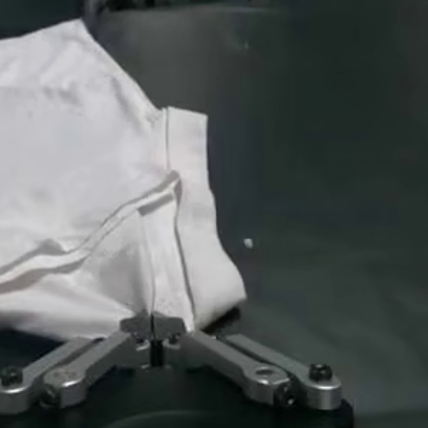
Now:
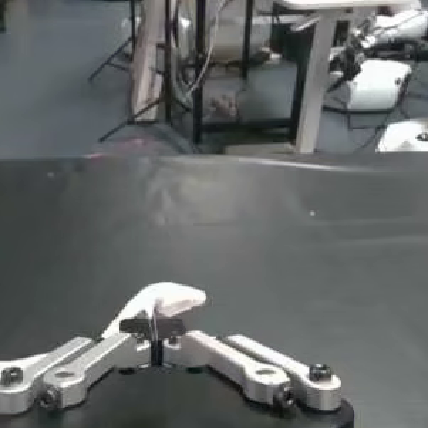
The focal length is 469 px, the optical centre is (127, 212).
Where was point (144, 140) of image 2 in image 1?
hidden
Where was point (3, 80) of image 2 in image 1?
out of view
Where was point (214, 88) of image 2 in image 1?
out of view
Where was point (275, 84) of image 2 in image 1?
out of view
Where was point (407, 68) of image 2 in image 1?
out of view
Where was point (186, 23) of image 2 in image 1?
out of view
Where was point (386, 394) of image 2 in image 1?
[304, 167]
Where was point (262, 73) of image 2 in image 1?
out of view
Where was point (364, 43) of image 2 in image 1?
out of view
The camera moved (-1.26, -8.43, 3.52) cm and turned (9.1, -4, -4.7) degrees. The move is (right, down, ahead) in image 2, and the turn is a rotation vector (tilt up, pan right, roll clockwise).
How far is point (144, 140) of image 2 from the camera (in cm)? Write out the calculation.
In image 1: hidden, so can't triangulate
Estimated depth ≈ 243.8 cm
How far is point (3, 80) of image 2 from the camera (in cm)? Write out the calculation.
In image 1: out of view, so can't triangulate
Estimated depth ≈ 348.5 cm
